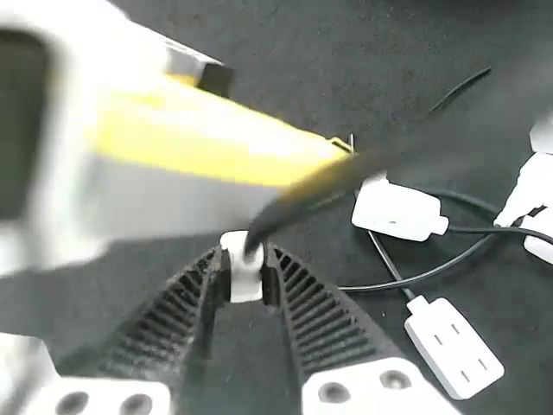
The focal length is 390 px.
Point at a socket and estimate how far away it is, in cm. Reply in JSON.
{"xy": [454, 345], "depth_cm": 22.1}
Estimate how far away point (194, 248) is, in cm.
27.4
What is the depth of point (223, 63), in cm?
34.0
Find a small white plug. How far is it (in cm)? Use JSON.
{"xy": [244, 269], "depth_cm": 12.8}
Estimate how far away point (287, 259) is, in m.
0.126
